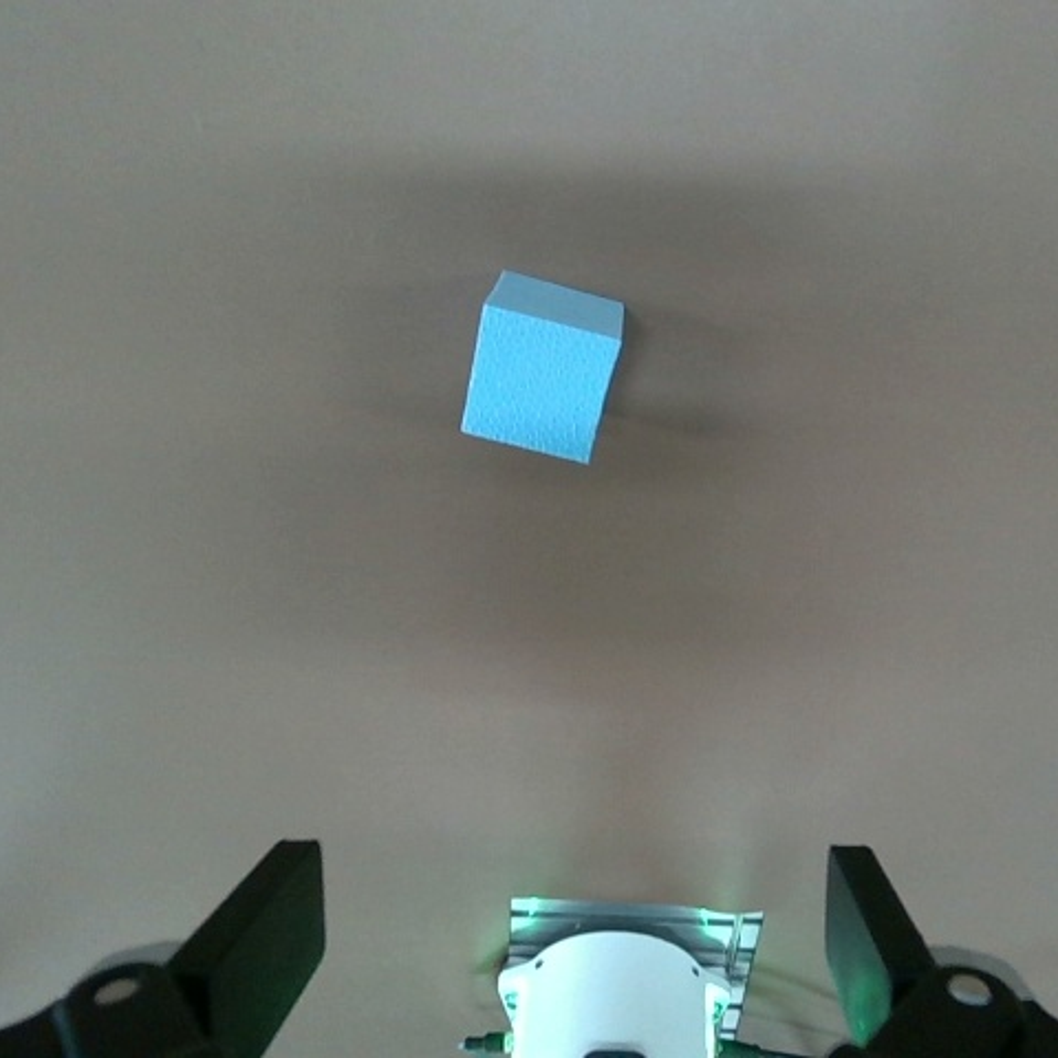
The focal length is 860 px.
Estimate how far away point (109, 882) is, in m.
0.646
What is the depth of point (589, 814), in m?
0.604
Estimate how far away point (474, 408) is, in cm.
37.9
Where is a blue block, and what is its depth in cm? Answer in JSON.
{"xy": [549, 340], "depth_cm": 36.3}
